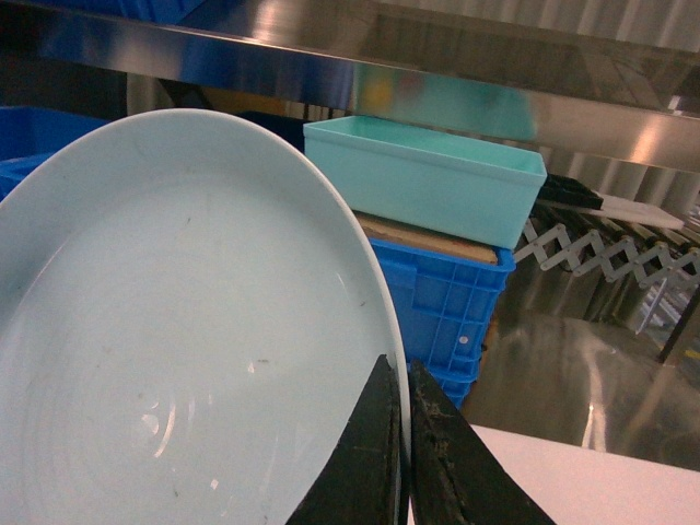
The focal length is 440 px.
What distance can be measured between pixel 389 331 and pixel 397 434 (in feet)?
0.07

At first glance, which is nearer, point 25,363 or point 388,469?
point 388,469

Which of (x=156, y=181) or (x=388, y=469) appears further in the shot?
(x=156, y=181)

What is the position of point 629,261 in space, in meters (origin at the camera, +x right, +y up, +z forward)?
(0.875, 0.032, 1.397)

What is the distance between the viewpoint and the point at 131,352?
0.14m

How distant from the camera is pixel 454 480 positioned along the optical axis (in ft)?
0.22

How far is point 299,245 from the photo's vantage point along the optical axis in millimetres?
122

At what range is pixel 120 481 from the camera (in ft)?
0.41

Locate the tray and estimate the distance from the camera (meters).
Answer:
(164, 328), 0.137 meters

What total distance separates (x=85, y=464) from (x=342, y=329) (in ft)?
0.29

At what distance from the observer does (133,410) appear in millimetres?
133

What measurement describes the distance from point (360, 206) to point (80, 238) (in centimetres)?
47.1

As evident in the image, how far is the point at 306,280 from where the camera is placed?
0.396 ft

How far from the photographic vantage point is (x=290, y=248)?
12.4 centimetres

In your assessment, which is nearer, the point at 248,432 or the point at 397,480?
the point at 397,480

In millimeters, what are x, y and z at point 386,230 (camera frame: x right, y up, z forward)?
(41, 56, 588)

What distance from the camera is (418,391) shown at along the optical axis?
0.08 metres

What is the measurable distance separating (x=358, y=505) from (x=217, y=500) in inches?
2.67
